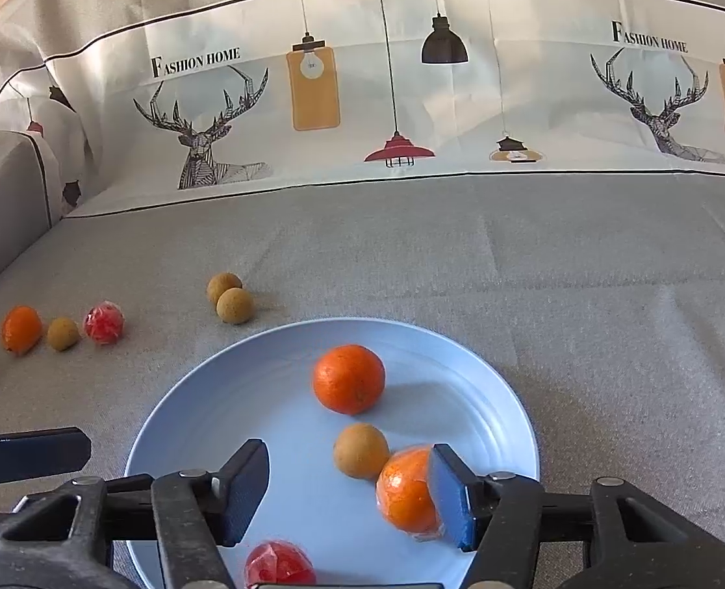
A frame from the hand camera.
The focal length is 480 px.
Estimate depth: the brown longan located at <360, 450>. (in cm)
Depth: 22cm.

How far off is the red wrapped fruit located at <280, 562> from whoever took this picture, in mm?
That's 167mm.

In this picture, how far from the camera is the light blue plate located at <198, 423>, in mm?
It's about 256mm away.

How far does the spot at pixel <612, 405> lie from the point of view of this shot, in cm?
That's 25cm.

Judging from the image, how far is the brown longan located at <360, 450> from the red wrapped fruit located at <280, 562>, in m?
That's roughly 0.07m.

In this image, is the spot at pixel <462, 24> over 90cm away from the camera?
no

